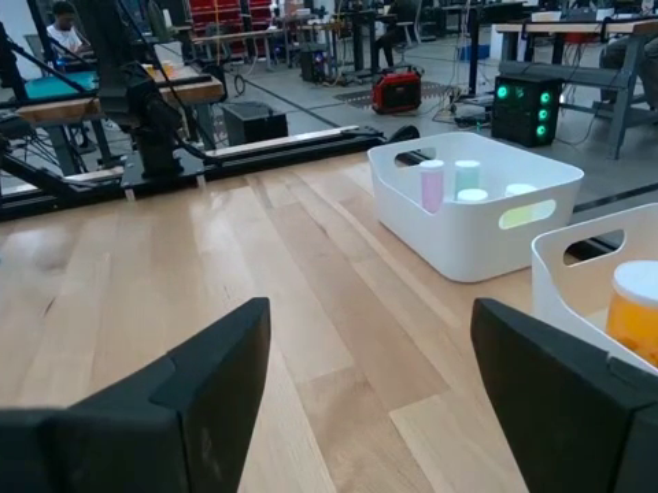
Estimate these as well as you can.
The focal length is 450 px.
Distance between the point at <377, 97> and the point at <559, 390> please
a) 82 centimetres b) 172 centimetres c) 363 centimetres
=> c
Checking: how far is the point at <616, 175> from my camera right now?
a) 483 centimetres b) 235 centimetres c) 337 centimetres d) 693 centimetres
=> b
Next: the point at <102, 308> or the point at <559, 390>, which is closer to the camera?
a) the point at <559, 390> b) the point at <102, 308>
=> a
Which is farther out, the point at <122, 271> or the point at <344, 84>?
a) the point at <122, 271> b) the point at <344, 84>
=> b
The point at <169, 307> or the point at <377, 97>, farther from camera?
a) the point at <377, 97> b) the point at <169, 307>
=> a
